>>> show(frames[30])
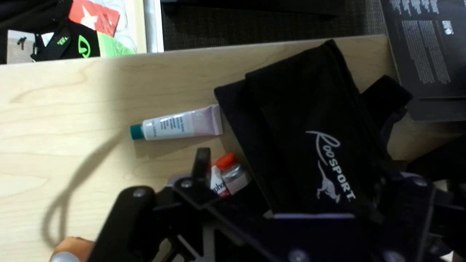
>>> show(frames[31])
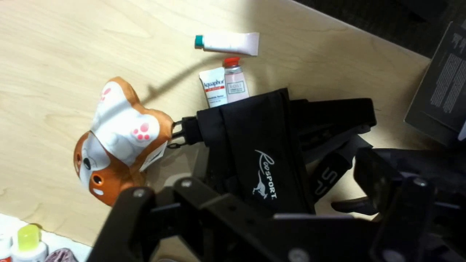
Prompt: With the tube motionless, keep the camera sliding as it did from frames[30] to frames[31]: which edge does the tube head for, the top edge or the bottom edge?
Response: the top edge

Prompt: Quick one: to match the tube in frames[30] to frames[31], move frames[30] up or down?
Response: up

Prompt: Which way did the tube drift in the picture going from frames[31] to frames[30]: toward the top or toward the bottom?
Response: toward the bottom

